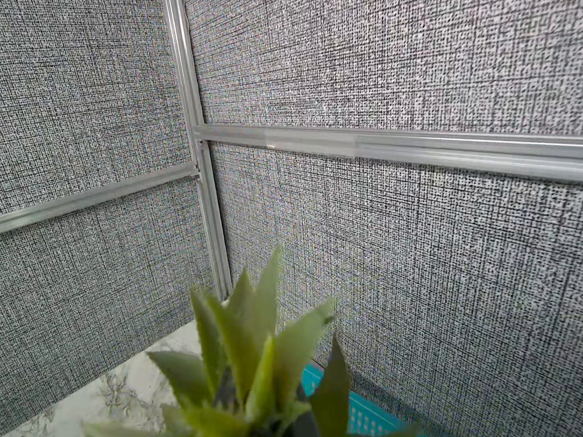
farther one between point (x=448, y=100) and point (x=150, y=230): Point (x=150, y=230)
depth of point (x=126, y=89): 0.638 metres
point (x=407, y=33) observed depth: 0.361 metres
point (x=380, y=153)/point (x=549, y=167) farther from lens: Point (x=380, y=153)
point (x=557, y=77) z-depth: 0.291 metres
